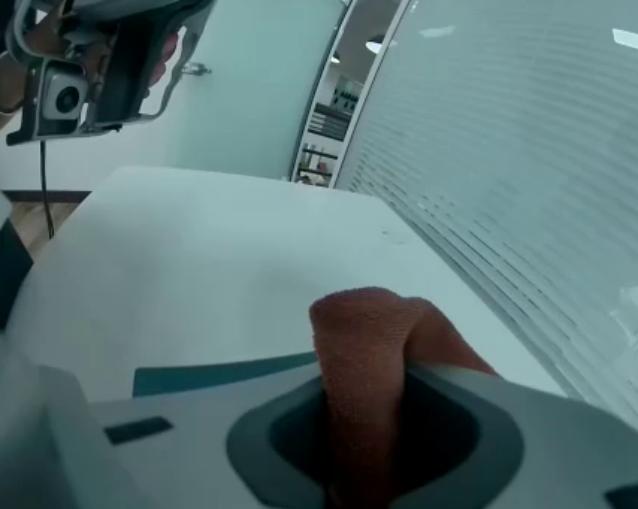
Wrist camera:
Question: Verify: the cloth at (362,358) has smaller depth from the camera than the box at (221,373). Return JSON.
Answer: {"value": true}

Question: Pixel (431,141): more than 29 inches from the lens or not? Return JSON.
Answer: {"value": false}

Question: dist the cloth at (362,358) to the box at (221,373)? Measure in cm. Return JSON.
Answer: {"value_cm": 7.3}

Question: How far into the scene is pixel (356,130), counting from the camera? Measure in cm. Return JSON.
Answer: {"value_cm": 76.6}

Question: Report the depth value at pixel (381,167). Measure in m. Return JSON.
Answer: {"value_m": 0.622}

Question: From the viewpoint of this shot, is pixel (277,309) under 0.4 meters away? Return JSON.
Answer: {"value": true}

